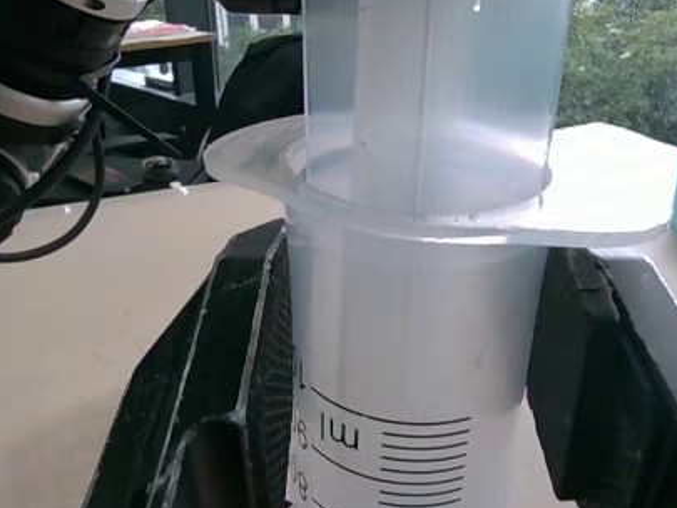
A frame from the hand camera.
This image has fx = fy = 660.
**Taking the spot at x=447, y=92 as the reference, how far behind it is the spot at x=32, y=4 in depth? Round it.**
6 in.

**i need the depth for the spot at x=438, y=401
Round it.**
Depth: 3 in.

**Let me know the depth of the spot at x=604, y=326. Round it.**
3 in.

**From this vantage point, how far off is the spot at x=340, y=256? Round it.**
That's 3 in.

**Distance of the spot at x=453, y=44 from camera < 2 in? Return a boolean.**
False

